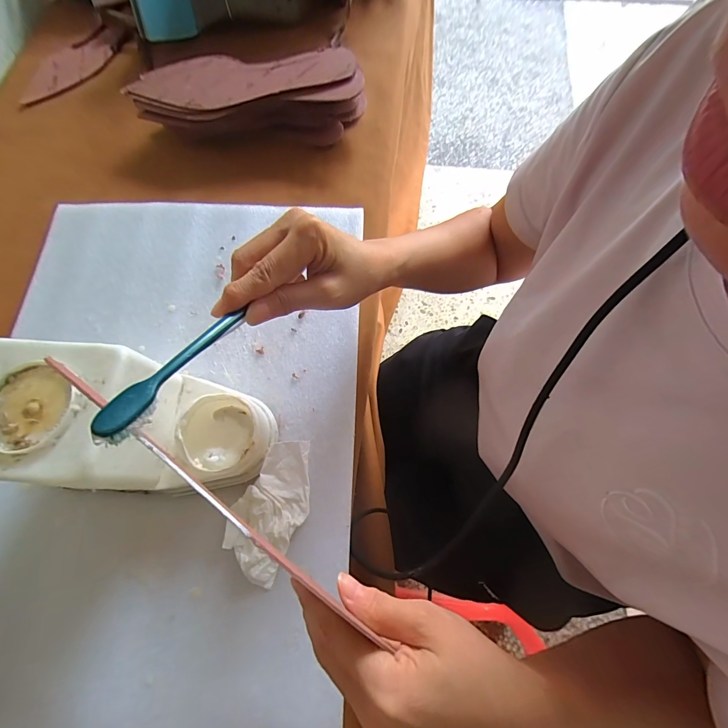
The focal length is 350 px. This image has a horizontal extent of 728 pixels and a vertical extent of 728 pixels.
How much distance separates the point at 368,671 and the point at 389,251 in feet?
0.853

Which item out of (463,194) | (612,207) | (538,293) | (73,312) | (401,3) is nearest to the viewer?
(612,207)

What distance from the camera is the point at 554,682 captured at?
18.7 centimetres

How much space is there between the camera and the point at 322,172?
461 millimetres

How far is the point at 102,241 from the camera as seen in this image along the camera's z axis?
0.395m

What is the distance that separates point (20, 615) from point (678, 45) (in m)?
0.558

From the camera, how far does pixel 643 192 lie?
18.1 centimetres

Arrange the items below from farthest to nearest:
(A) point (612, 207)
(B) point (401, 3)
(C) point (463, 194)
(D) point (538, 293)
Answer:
(C) point (463, 194)
(B) point (401, 3)
(D) point (538, 293)
(A) point (612, 207)

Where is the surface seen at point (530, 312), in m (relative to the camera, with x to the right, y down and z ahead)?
(0.118, -0.037, 0.250)

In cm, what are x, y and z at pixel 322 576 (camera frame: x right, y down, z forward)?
(-3.3, 17.2, 28.6)

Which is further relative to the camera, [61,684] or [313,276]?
[61,684]

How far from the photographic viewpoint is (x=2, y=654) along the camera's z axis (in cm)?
26.5

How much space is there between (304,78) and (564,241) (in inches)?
14.81

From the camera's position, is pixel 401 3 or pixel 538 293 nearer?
pixel 538 293

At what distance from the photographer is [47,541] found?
11.59 inches

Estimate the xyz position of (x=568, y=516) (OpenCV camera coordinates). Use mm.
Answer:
(128, 96, 222)

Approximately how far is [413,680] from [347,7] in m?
0.752

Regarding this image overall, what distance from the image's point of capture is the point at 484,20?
4.541 feet

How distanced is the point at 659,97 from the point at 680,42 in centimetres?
2.3

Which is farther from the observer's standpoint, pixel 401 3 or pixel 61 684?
pixel 401 3

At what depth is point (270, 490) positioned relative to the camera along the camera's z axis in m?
0.305

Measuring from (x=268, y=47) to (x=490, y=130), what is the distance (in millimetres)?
1082

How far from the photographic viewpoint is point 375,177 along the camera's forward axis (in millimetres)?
456
